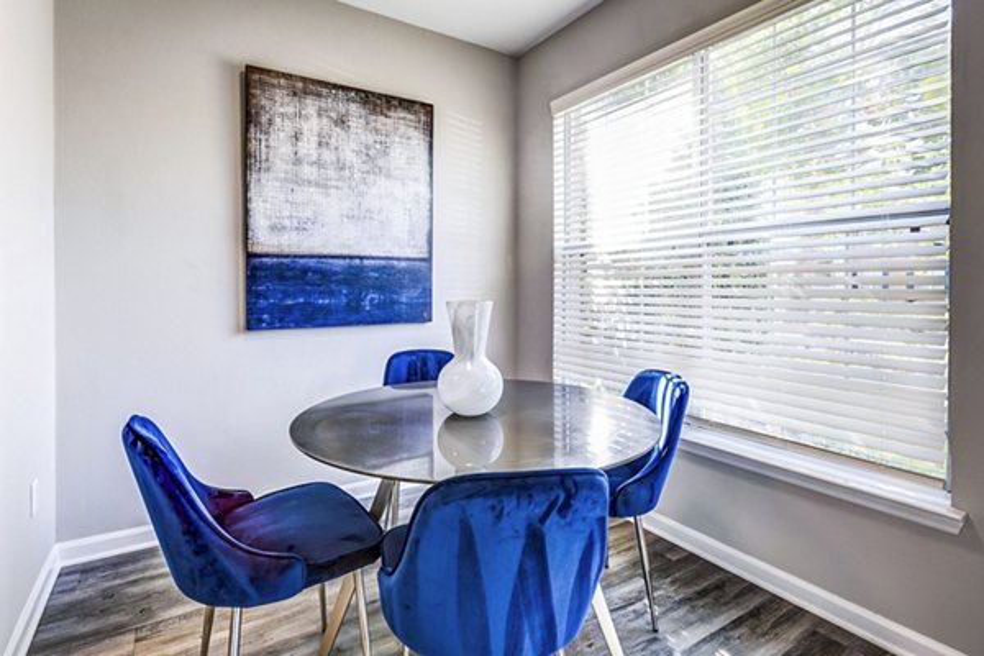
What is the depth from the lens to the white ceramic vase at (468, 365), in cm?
175.7
